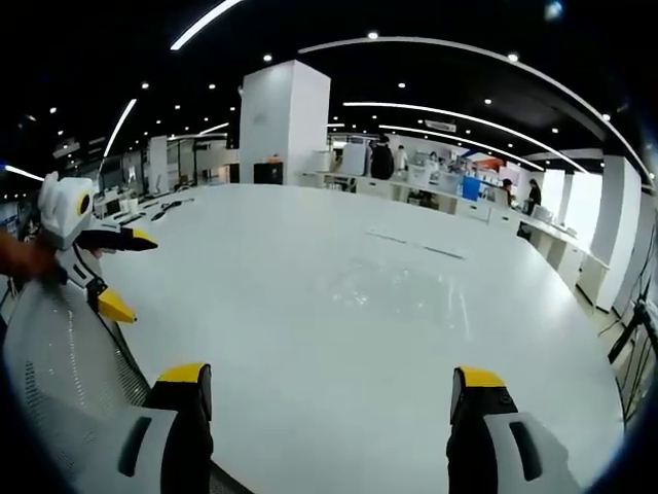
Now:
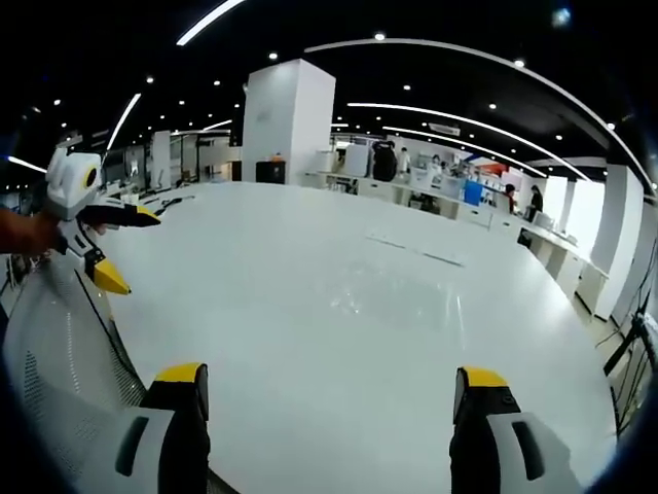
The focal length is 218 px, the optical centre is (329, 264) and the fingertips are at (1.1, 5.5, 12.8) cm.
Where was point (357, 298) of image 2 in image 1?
[358, 292]
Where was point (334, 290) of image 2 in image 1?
[335, 288]
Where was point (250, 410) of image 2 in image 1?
[254, 408]
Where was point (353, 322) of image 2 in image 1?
[353, 319]
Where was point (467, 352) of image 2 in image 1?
[470, 344]
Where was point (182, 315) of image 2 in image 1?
[184, 316]
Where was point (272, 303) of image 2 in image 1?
[274, 300]
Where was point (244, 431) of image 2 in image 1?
[248, 430]
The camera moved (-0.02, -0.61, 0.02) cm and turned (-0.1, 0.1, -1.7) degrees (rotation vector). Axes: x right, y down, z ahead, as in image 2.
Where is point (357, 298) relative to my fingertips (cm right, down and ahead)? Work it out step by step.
Match in image 1: (358, 292)
Lens distortion: small
With the camera's turn undone = (358, 292) rotated by (0.1, -0.1, 1.7) degrees = (357, 292)
Disparity in y = 292 − 298 = -6 px, too small to triangulate
Estimated depth ≈ 34.3 cm
Right of the camera = (x − centre x) × depth / focal length = (357 − 329) × 34.3 / 218 = 4.4 cm
Down from the camera = (y − centre y) × depth / focal length = (298 − 264) × 34.3 / 218 = 5.3 cm
From the fingertips = (right, down, depth) − fingertips = (4.4, 5.3, 34.3) − (1.1, 5.5, 12.8) = (3.3, -0.2, 21.5) cm
Would the fingertips close on that exact spot? no
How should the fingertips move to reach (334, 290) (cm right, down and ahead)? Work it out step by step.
Match in image 1: (335, 288)
Lens distortion: small
With the camera's turn undone = (335, 288) rotated by (0.1, -0.1, 1.7) degrees = (334, 288)
Disparity in y = 288 − 290 = -2 px, too small to triangulate
Estimated depth ≈ 35.8 cm
Right of the camera = (x − centre x) × depth / focal length = (334 − 329) × 35.8 / 218 = 0.8 cm
Down from the camera = (y − centre y) × depth / focal length = (290 − 264) × 35.8 / 218 = 4.3 cm
From the fingertips = (right, down, depth) − fingertips = (0.8, 4.3, 35.8) − (1.1, 5.5, 12.8) = (-0.3, -1.2, 23.0) cm
Would the fingertips close on that exact spot? no
